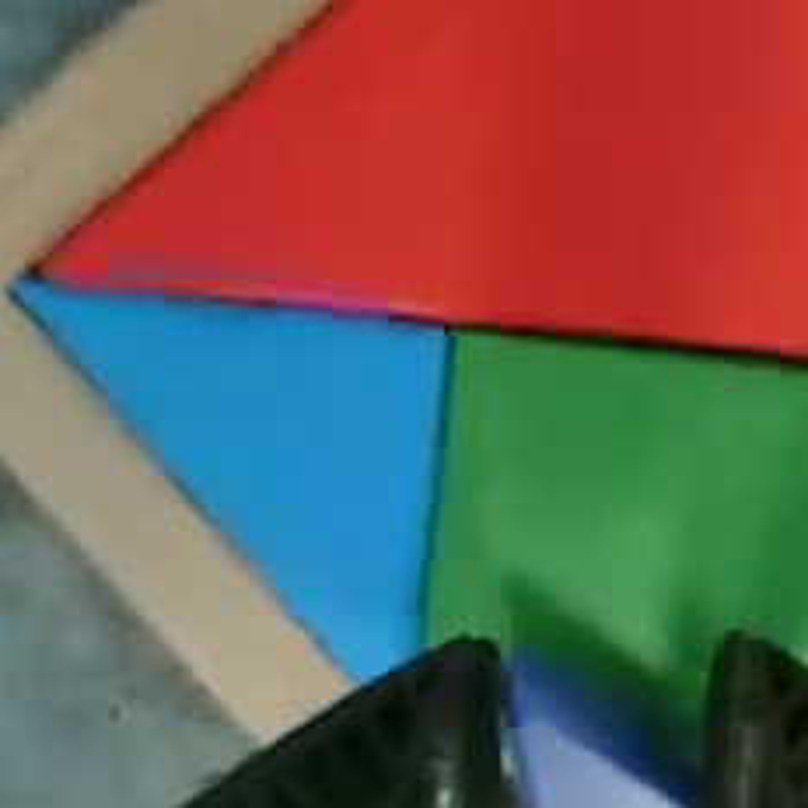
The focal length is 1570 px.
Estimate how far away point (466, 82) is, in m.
0.123
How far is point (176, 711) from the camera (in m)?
0.140
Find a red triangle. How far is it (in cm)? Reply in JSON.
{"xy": [620, 103], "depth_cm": 12.2}
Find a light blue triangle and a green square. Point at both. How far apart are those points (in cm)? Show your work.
Light blue triangle: pixel (288, 417), depth ≈ 12.9 cm
Green square: pixel (645, 505), depth ≈ 12.9 cm
Difference across the image ≈ 3.0 cm
Depth difference = 12.9 − 12.9 = 0.0 cm
Distance = √(difference across the image² + depth difference²) = √(3.0² + 0.0²) = 3.0 cm
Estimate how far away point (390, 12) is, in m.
0.122
